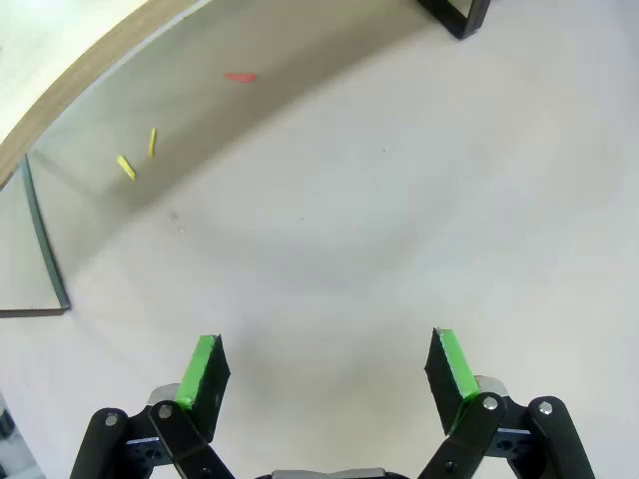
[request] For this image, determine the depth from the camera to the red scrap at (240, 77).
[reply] 25.7 centimetres
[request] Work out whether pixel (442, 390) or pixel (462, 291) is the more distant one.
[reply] Pixel (462, 291)
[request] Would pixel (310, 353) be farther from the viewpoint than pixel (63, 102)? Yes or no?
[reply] Yes
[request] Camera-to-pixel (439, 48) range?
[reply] 23.9 centimetres
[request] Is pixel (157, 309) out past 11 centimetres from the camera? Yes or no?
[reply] Yes
